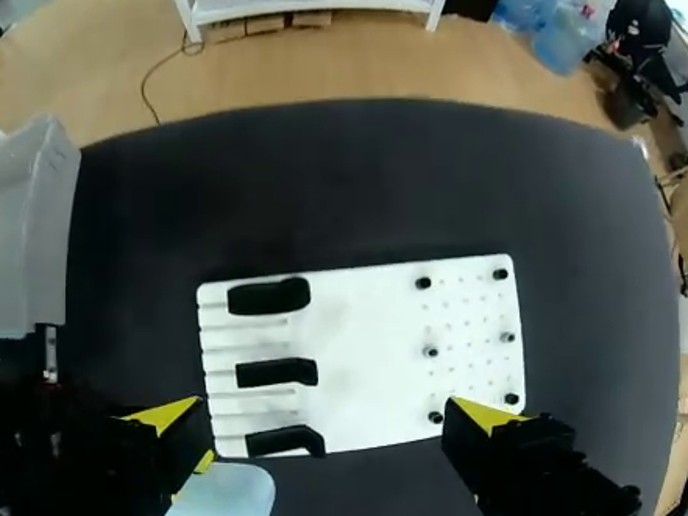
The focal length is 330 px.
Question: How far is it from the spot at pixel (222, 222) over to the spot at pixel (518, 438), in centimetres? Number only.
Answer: 29.3

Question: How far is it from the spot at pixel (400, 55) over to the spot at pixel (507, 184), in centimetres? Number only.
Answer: 127.3

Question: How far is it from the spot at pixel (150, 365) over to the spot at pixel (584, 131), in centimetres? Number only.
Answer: 60.4

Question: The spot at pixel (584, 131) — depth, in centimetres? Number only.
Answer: 35.1

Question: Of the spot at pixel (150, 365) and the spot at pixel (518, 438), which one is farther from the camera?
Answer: spot at pixel (150, 365)

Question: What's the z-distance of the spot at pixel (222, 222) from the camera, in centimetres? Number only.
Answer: 29.7

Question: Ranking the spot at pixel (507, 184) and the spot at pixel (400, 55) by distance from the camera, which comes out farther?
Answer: spot at pixel (400, 55)

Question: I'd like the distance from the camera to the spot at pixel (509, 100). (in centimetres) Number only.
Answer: 126.7

